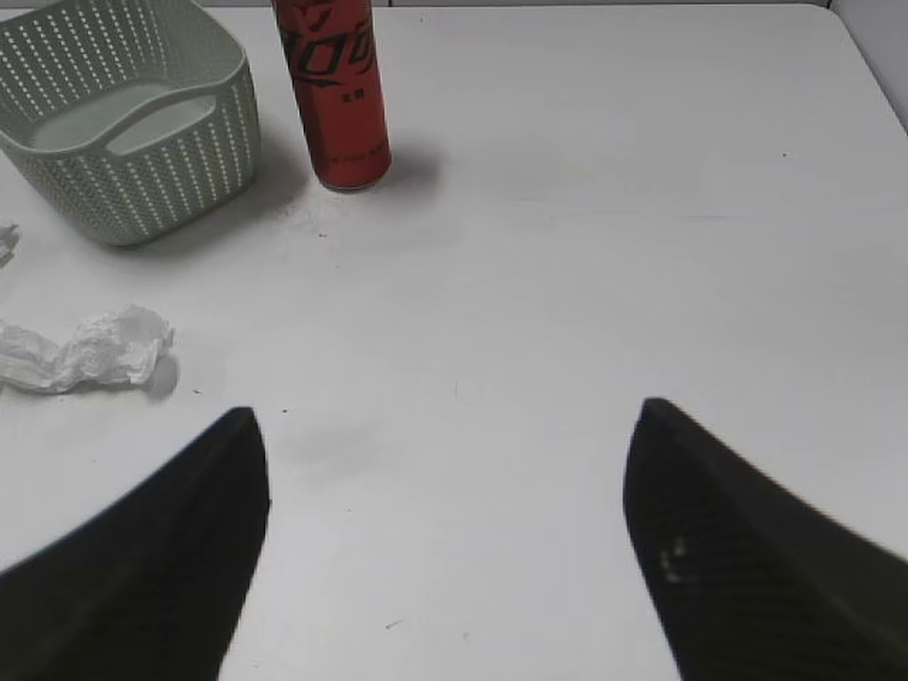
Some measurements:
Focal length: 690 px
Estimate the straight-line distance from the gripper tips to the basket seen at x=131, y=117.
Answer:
Approximately 34.1 centimetres
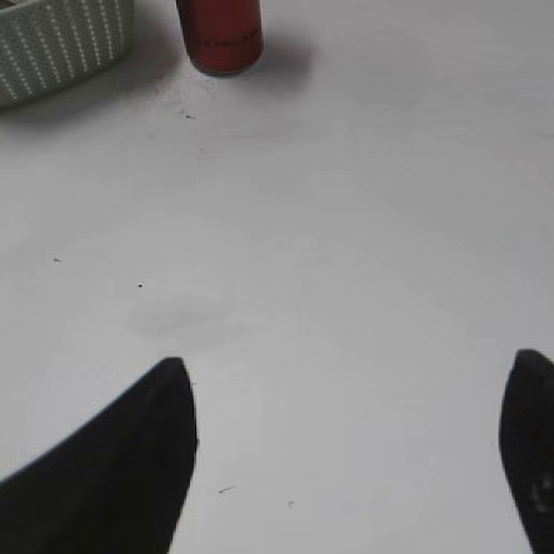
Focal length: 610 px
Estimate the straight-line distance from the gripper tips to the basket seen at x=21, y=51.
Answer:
Approximately 36.1 centimetres
